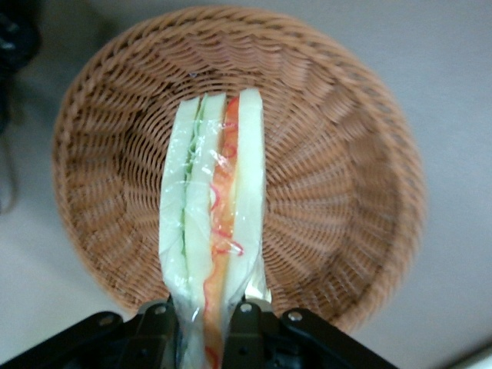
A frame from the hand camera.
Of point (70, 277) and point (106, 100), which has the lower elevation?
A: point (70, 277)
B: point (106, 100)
A
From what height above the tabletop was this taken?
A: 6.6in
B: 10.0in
B
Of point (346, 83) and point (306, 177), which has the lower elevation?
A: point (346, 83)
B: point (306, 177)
B
